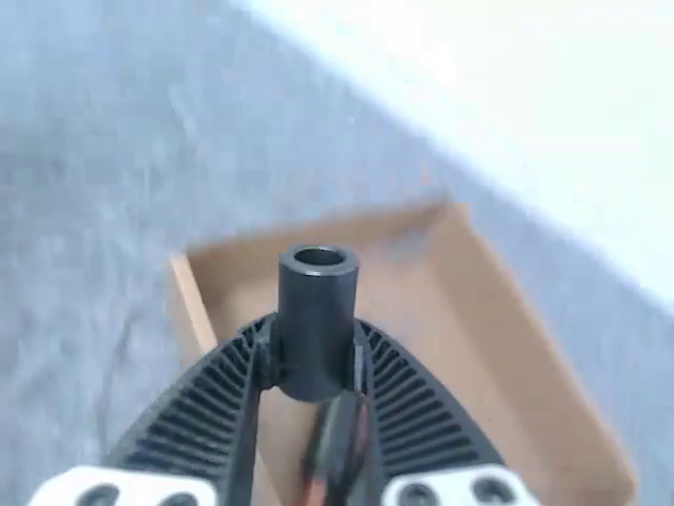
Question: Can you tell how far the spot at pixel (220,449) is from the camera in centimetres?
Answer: 8.5

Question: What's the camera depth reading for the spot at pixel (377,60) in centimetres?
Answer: 47.3

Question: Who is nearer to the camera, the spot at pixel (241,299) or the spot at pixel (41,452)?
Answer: spot at pixel (41,452)

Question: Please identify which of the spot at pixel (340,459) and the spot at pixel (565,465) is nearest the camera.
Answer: spot at pixel (340,459)

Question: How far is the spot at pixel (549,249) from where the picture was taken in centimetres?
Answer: 43.5

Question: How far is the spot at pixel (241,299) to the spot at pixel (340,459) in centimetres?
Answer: 11.0

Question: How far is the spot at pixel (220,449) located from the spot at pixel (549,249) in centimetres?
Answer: 41.3

